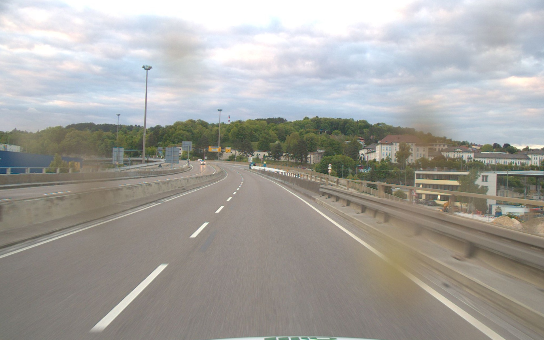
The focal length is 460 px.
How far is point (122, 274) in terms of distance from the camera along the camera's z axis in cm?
671

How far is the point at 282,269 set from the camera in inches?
272

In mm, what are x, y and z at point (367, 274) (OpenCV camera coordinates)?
(1368, 1521, 6836)

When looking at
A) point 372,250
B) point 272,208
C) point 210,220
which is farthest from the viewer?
point 272,208

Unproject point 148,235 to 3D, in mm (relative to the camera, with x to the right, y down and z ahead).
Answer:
(-2967, 1514, 10616)

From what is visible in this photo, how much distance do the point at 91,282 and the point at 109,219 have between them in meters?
8.23

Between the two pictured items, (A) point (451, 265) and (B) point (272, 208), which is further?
(B) point (272, 208)

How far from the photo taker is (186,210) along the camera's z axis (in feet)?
56.5

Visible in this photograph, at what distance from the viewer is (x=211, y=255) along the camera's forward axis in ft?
27.0

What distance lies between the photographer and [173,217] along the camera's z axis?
47.8 feet

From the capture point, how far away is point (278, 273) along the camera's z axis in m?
6.82

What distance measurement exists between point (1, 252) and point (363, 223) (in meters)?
8.26

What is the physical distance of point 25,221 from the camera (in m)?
10.8

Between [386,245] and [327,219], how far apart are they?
4.89 m

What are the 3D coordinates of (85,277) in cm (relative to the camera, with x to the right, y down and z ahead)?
(-269, 148, 643)

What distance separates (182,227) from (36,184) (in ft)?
75.6

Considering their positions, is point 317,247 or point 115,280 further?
point 317,247

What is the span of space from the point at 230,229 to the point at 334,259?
429 centimetres

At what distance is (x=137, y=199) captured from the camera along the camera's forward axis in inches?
805

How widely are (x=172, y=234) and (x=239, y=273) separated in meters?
4.30

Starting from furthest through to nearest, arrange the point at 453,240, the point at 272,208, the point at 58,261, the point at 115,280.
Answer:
the point at 272,208, the point at 453,240, the point at 58,261, the point at 115,280

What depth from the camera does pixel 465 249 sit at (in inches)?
296

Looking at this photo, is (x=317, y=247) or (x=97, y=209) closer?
(x=317, y=247)
